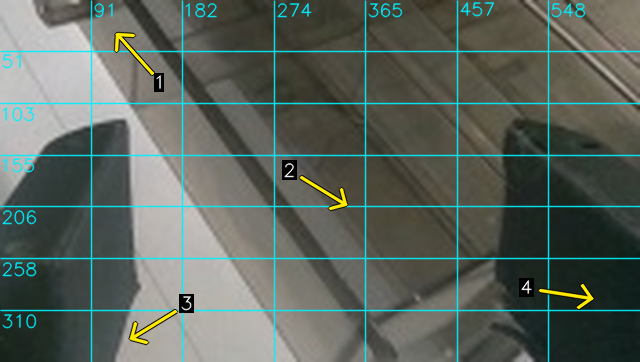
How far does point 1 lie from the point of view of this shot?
Somewhere near 0.157 m.
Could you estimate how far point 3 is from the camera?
Looks like 0.209 m.
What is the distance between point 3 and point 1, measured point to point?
My estimate is 0.089 m.
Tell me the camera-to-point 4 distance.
The camera is 0.083 m from point 4.
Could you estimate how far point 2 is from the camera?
Looks like 0.243 m.
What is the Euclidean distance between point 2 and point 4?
~0.161 m
